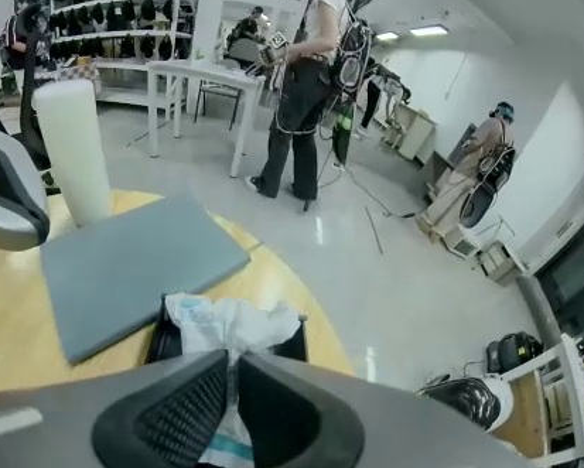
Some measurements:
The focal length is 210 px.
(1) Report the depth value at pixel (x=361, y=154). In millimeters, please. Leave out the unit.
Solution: 3197
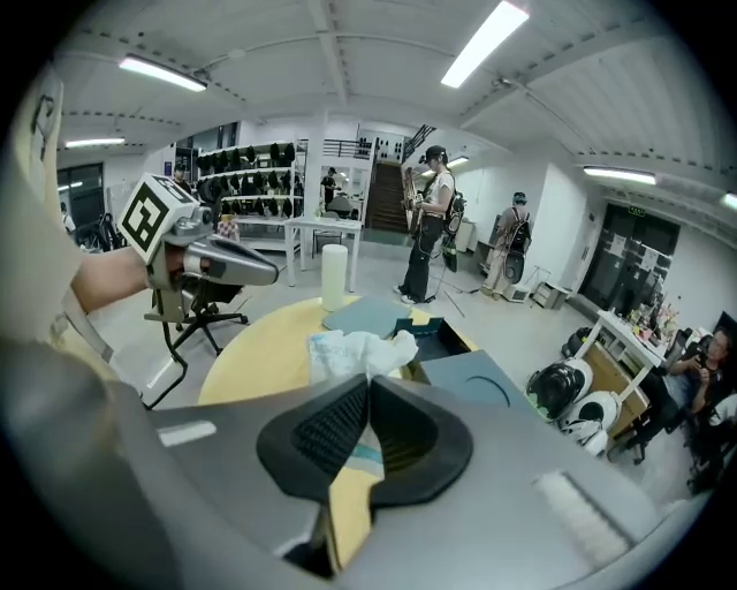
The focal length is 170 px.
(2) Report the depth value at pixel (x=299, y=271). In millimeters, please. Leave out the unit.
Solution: 2424
